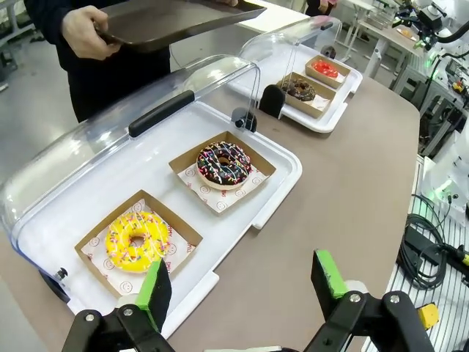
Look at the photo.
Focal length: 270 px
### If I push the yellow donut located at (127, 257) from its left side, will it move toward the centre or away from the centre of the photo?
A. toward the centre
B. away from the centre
A

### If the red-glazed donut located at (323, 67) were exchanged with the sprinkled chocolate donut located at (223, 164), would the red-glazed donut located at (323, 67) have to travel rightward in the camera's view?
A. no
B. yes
A

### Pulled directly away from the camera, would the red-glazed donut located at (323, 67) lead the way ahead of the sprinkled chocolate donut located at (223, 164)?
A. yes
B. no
A

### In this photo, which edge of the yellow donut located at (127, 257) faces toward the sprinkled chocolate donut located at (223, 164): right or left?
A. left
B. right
B

